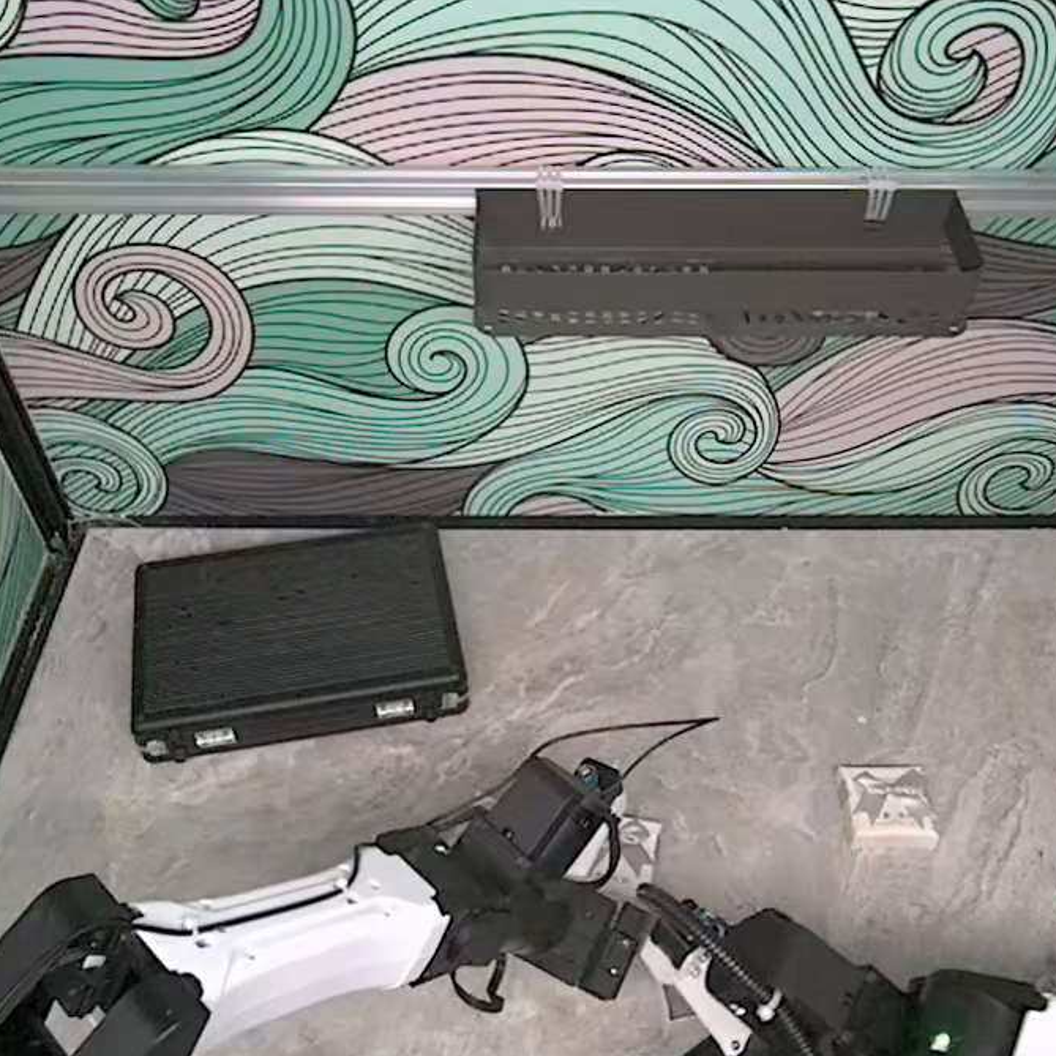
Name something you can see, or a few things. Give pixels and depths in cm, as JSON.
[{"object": "black corner frame post", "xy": [40, 479], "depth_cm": 120.4}, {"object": "black ribbed briefcase", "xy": [333, 633], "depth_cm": 104.7}]
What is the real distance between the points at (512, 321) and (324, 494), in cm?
30.4
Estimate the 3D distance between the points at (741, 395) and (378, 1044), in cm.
70.6
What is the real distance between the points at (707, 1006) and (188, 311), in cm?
77.8
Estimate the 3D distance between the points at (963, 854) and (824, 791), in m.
0.127
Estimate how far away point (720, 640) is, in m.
1.150
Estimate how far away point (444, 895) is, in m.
0.626
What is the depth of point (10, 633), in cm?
118.7
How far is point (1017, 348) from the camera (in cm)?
112.0
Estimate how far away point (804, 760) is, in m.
1.052
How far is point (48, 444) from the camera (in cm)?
119.9
